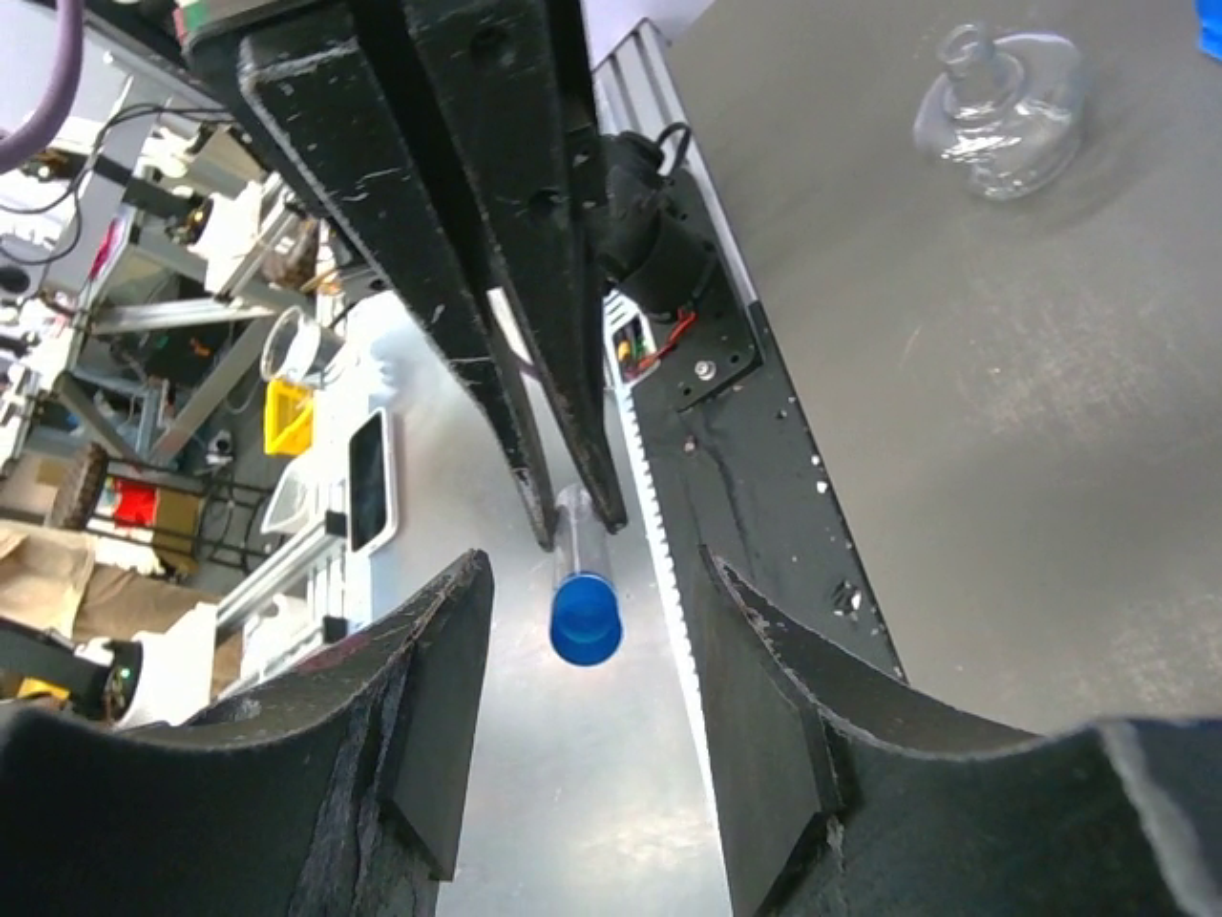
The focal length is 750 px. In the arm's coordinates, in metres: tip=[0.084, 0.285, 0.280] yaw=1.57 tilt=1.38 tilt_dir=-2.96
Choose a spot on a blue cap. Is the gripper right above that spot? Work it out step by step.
Blue cap: at (587, 631)
Spot straight below the gripper: (592, 566)
Error right in the picture ≈ 0.007 m
Error up in the picture ≈ -0.015 m
Picture right, in the arm's axes = (cos(yaw), sin(yaw)) = (cos(1.57), sin(1.57)) = (0.001, 1.000)
Picture up, in the arm's axes = (-sin(yaw), cos(yaw)) = (-1.000, 0.001)
Move = error right * picture right + error up * picture up = 0.007 * (0.001, 1.000) + (-0.015) * (-1.000, 0.001) = (0.015, 0.007) m
Target = tip + move = (0.084, 0.285) + (0.015, 0.007) = (0.099, 0.292) m
Length of the move = sqrt(0.015^2 + 0.007^2) = 0.017 m
Lined up (within 0.02 m)? 0.017 < 0.02, so yes
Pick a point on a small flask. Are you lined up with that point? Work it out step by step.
Small flask: at (999, 115)
Spot straight below the gripper: (592, 566)
Error right in the picture ≈ 0.070 m
Error up in the picture ≈ 0.259 m
Picture right, in the arm's axes = (cos(yaw), sin(yaw)) = (cos(1.57), sin(1.57)) = (0.001, 1.000)
Picture up, in the arm's axes = (-sin(yaw), cos(yaw)) = (-1.000, 0.001)
Move = error right * picture right + error up * picture up = 0.070 * (0.001, 1.000) + 0.259 * (-1.000, 0.001) = (-0.259, 0.070) m
Target = tip + move = (0.084, 0.285) + (-0.259, 0.070) = (-0.175, 0.355) m
Length of the move = sqrt((-0.259)^2 + 0.070^2) = 0.268 m
Lined up (within 0.02 m)? 0.268 >= 0.02, so no
